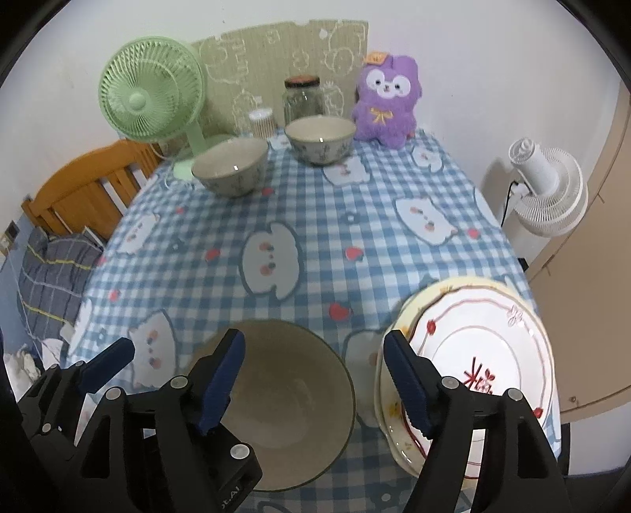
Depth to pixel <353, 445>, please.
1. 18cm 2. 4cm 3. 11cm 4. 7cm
1. 18cm
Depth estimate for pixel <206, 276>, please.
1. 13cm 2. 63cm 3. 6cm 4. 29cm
4. 29cm
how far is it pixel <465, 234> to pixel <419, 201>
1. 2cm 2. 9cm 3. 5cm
2. 9cm
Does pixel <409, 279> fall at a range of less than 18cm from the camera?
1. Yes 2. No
2. No
